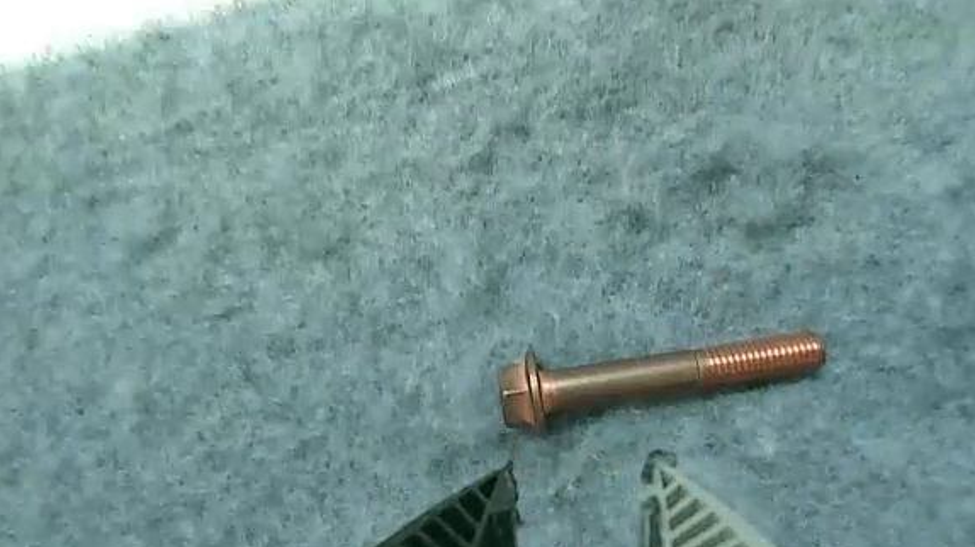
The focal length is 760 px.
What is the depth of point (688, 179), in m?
0.177
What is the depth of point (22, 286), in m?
0.185
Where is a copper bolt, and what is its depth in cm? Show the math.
Position in the image: (658, 374)
Edge pixels: (500, 398), (814, 333)
Size in the image = √((814 − 500)² + (398 − 333)²) = 321 px
True size ≈ 7.4 cm
Depth = focal length × true size ÷ size in the image = 760 × 7.4 ÷ 321 = 17.5 cm
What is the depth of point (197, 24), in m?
0.177
